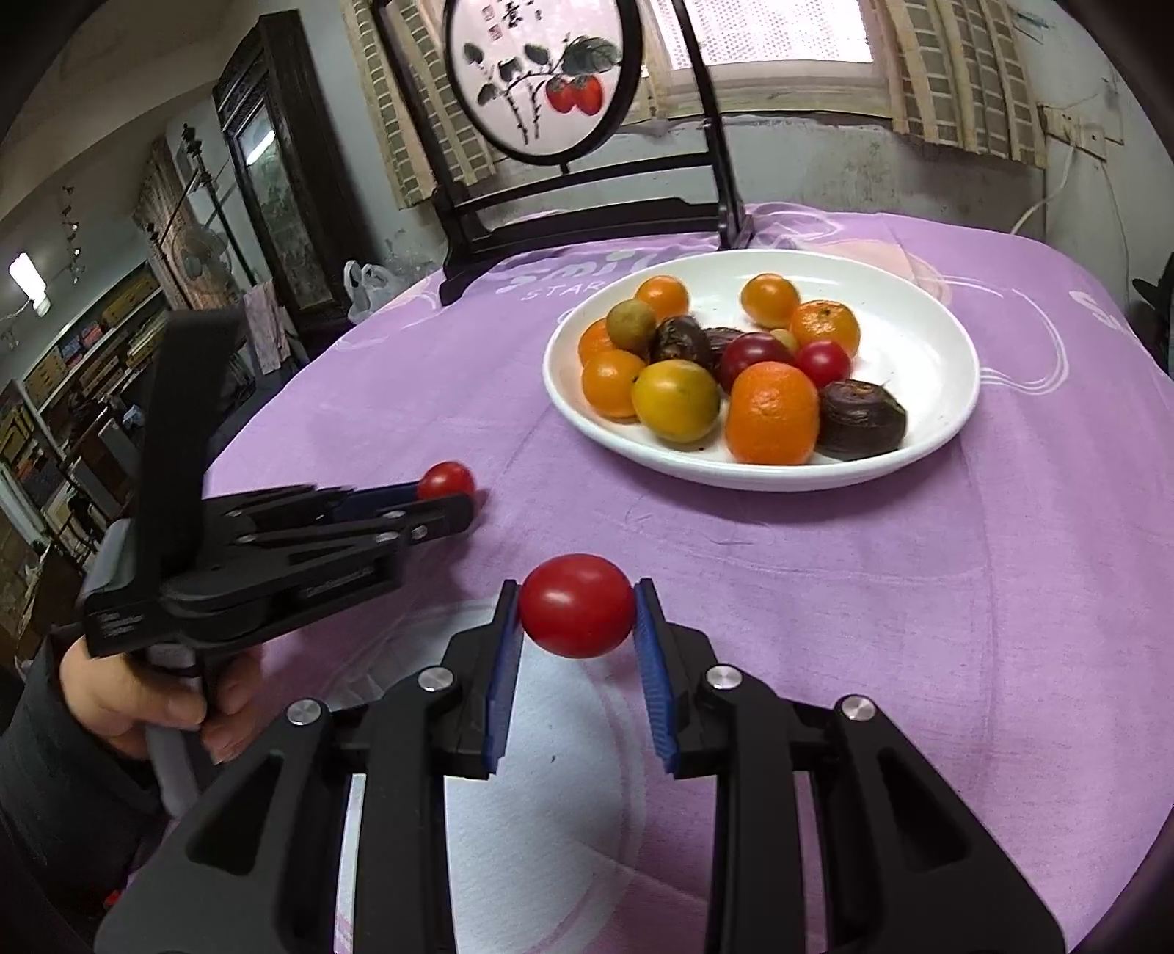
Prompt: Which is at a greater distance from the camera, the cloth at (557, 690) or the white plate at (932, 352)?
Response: white plate

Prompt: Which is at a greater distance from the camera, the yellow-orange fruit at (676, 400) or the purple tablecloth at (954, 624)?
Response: yellow-orange fruit

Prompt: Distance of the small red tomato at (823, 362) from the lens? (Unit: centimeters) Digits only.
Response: 19.3

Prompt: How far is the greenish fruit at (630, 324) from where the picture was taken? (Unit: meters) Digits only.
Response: 0.216

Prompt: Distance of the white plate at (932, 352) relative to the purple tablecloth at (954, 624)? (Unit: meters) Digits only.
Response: 0.164

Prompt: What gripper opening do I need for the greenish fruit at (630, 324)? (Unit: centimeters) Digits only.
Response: 2.6

